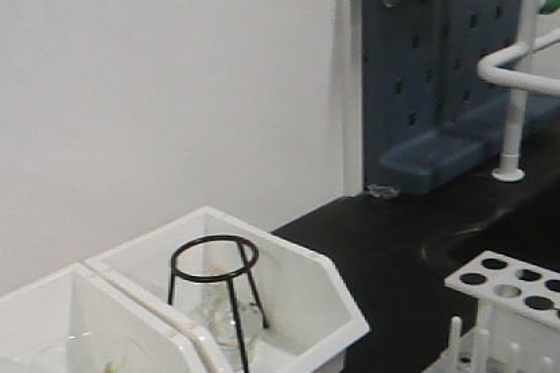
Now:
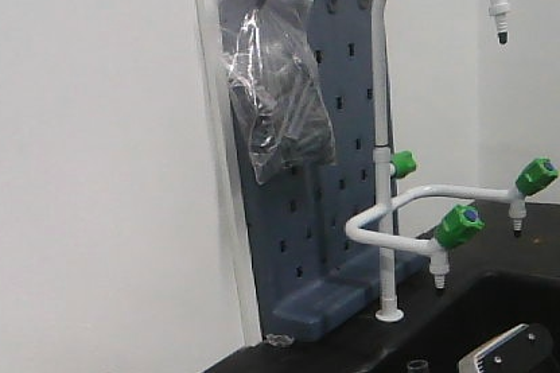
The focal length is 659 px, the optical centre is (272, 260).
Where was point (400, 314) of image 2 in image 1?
[520, 174]
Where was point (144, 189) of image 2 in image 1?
[256, 3]
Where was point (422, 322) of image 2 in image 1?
[547, 182]
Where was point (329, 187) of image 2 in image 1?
[458, 23]
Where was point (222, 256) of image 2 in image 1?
[332, 93]
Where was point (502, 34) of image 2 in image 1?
out of view
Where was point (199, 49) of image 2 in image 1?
out of view
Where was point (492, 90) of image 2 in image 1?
out of view
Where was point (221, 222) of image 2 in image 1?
[334, 53]
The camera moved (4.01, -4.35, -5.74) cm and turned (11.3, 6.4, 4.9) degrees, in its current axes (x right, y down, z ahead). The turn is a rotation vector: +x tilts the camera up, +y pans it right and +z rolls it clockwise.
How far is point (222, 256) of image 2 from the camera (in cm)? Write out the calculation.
Match in image 1: (332, 93)
Lens distortion: small
With the camera's turn undone = (332, 93) rotated by (-11.3, -6.4, -4.9) degrees = (249, 225)
Shift in y = 225 - 256 = -31 px
Pixels from centre = 225 - 260 = -35 px
Depth = (focal length * move down - pixels from centre * move ahead) / shift = (659 * (-4.35) - (-35) * (-5.74)) / (-31) = (-2866.65 - 200.9) / (-31) = -3067.55 / (-31) = 99.0 cm
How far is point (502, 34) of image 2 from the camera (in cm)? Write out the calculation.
Match in image 1: out of view, so can't triangulate
Depth by eye ~ 87.7 cm
